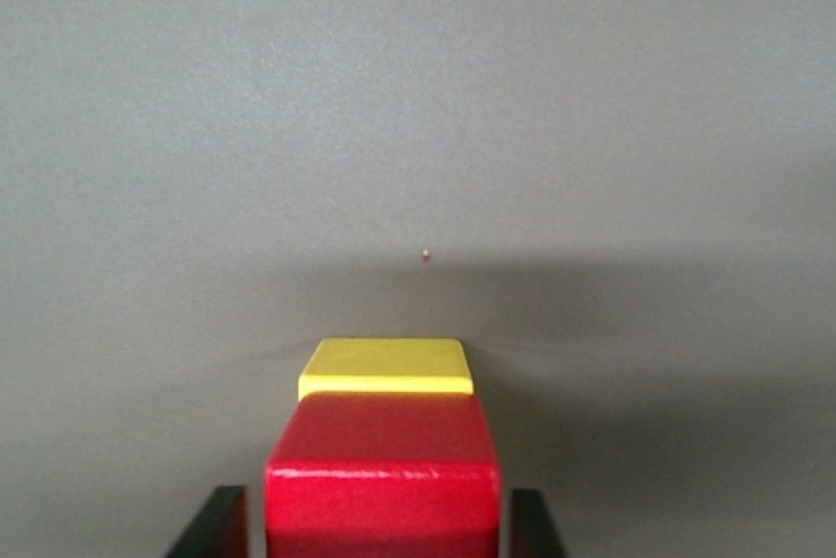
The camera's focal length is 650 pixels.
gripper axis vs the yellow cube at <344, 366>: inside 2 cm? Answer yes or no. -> No
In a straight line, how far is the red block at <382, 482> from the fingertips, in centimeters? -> About 3.5 cm from the red block at <382, 482>.
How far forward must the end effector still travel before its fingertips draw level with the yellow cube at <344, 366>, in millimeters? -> Looks like 28 mm.
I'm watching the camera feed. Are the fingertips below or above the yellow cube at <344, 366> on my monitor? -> In the shot, the fingertips are below the yellow cube at <344, 366>.
